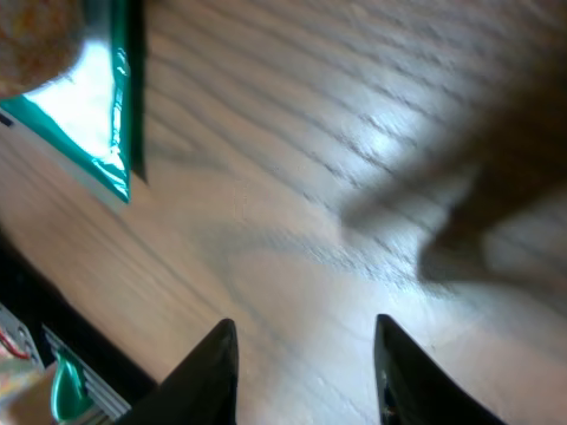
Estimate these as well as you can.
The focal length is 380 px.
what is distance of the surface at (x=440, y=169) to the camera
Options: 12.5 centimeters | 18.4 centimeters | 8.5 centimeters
8.5 centimeters
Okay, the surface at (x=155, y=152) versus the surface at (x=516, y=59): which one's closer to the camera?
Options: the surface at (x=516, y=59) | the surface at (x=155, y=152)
the surface at (x=516, y=59)
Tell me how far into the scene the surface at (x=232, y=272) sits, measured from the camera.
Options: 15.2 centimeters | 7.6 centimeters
15.2 centimeters
